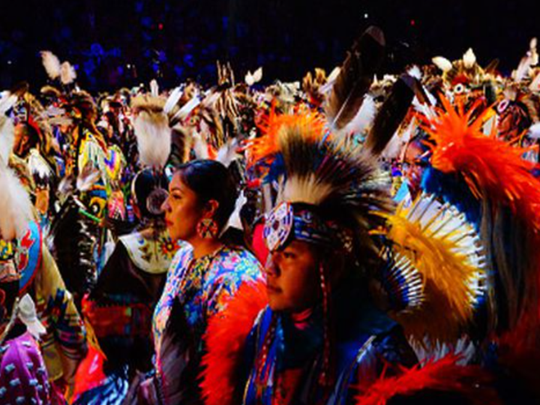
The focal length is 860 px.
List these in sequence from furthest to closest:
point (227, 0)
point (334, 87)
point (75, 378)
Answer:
point (227, 0) → point (75, 378) → point (334, 87)

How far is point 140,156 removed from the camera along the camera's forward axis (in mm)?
4560

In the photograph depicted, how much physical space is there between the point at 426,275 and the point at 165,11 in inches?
848

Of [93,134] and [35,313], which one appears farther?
[93,134]

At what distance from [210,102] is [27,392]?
5286 mm

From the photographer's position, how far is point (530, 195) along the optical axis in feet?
7.16

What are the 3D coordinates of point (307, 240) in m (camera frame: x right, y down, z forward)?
(0.09, 0.09, 2.02)

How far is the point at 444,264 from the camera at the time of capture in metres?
1.97

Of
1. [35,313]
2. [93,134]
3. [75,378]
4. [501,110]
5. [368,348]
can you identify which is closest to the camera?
[368,348]

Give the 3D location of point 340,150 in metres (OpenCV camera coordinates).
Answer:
(0.17, -0.13, 2.09)

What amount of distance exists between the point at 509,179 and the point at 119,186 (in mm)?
4205

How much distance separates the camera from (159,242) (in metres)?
3.85

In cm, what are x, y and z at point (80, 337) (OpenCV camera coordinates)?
(-90, 64, 406)

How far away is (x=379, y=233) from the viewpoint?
1996mm

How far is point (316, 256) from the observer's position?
2029 millimetres

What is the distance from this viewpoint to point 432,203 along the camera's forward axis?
6.69 feet

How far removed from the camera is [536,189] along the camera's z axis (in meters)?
2.18

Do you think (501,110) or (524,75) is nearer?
(501,110)

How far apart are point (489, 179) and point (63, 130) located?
6901mm

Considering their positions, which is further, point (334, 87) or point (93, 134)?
point (93, 134)

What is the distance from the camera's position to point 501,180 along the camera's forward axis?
2.16 metres

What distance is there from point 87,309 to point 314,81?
29.2 feet

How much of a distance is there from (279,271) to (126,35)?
19.5 metres
